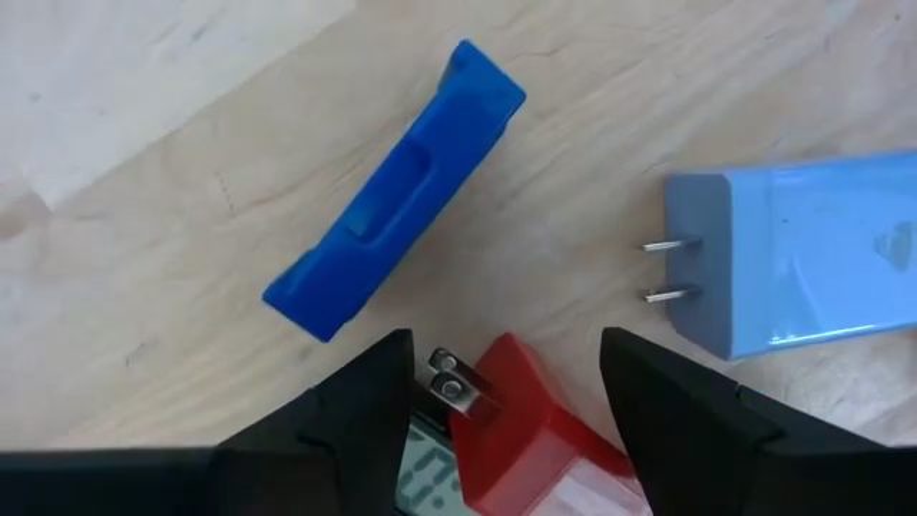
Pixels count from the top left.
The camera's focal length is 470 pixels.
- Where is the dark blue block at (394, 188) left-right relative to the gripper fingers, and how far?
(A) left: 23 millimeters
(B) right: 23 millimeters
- A
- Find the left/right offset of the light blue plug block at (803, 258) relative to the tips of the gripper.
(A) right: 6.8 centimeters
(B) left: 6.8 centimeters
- A
